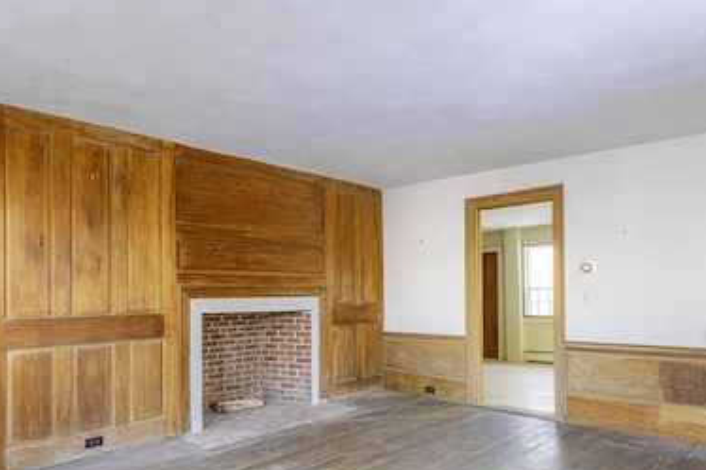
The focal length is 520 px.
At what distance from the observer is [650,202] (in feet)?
14.7

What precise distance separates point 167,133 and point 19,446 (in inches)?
100

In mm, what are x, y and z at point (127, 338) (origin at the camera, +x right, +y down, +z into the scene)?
(-1795, 840, 4055)

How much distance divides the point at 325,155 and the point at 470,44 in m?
2.36

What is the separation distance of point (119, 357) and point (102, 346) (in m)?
0.16

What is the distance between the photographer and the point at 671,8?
8.04 feet

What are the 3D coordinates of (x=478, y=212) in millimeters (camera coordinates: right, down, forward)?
(1350, -216, 5612)

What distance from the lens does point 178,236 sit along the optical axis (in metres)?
4.48

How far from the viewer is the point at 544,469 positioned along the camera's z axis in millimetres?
3323

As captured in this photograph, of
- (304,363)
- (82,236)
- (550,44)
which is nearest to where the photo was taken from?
(550,44)

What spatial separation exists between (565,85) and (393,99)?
1066mm

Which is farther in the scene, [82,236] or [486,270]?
[486,270]

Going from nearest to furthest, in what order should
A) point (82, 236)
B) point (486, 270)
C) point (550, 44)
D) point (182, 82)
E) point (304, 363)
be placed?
point (550, 44) < point (182, 82) < point (82, 236) < point (304, 363) < point (486, 270)

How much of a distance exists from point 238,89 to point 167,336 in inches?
84.9

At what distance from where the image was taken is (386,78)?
10.5 ft

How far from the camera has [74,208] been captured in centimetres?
390

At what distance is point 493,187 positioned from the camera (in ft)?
17.9

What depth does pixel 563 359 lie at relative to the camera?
4.73 m

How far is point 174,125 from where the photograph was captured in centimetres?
410

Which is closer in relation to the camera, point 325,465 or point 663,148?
point 325,465

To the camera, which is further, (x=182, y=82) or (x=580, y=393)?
(x=580, y=393)

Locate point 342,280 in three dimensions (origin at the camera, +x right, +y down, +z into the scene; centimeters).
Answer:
(-12, 55, 593)

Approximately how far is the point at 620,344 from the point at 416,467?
2297 millimetres
